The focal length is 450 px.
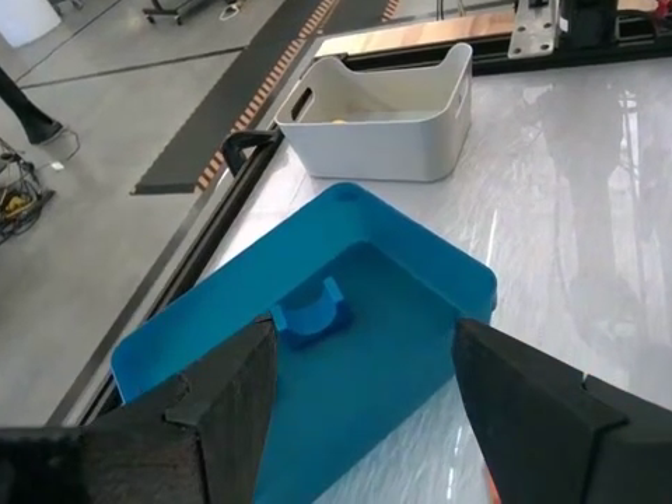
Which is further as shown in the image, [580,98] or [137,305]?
[137,305]

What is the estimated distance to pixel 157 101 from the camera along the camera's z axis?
125.45 inches

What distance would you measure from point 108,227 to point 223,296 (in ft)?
7.26

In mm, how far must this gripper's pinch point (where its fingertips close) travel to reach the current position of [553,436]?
49

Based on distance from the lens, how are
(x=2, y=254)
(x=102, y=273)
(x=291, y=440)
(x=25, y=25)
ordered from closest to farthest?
(x=291, y=440) → (x=102, y=273) → (x=2, y=254) → (x=25, y=25)

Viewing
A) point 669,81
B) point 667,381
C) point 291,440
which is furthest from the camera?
point 669,81

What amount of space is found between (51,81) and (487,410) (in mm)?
5219

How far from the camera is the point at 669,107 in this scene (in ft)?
1.46

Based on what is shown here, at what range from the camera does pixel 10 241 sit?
2559 millimetres

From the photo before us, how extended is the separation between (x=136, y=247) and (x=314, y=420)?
2.02 metres

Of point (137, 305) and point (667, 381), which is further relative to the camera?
point (137, 305)

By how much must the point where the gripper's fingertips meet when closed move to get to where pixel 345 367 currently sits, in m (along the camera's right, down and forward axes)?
(-0.001, 0.074, 0.259)

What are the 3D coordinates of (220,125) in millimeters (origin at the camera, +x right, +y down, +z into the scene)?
(-679, -743, 2647)

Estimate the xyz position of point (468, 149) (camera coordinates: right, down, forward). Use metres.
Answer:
(0.143, -0.111, 0.495)

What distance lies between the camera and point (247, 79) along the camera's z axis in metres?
2.93

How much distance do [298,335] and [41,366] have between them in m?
1.88

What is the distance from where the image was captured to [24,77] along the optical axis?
456.2cm

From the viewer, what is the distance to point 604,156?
0.43 metres

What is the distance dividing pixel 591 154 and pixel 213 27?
4.06 m

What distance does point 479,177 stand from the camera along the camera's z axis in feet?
1.52

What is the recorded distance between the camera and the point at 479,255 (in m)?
0.40

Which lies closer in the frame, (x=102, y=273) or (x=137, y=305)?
(x=137, y=305)

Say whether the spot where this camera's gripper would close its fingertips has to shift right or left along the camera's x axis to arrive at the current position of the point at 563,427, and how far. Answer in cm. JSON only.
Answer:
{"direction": "right", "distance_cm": 2.6}

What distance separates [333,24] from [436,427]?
10.551ft

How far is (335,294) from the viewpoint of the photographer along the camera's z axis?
0.38 meters

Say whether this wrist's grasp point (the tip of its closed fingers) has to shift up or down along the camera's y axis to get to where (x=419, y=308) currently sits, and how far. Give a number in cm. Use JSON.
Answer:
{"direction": "down", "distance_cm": 2.8}

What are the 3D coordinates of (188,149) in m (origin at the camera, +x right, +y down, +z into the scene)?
(-0.846, -0.588, 2.576)
